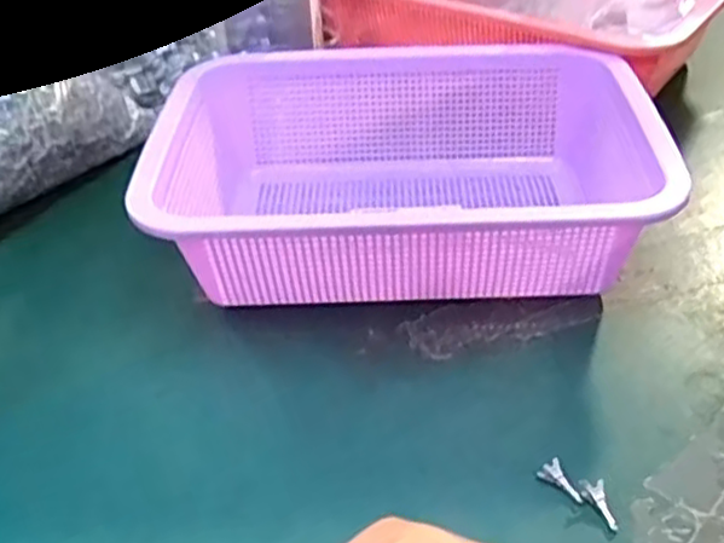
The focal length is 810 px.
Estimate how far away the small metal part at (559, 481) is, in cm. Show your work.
Edges: (551, 458), (580, 505)
Real size: about 2.2 cm
Size in pixels = sqrt((580 - 551)^2 + (505 - 458)^2) = 55 px
Depth = focal length * real size / size in pixels = 810 * 2.2 / 55 = 32.4 cm
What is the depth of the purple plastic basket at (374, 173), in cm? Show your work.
Edges: (124, 191), (690, 173)
Real size: about 31.8 cm
Size in pixels = sqrt((690 - 124)^2 + (191 - 173)^2) = 566 px
Depth = focal length * real size / size in pixels = 810 * 31.8 / 566 = 45.5 cm
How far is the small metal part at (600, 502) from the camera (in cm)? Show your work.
Edges: (598, 479), (615, 532)
Real size: about 2.2 cm
Size in pixels = sqrt((615 - 598)^2 + (532 - 479)^2) = 56 px
Depth = focal length * real size / size in pixels = 810 * 2.2 / 56 = 31.8 cm
